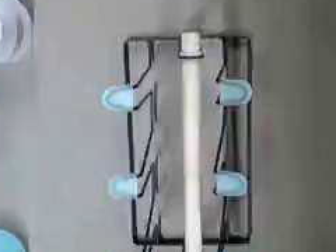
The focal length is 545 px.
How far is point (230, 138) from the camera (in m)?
0.587
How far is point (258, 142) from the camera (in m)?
0.589
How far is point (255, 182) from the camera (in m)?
0.597
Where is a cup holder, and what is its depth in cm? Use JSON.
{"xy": [186, 163], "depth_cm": 41.5}
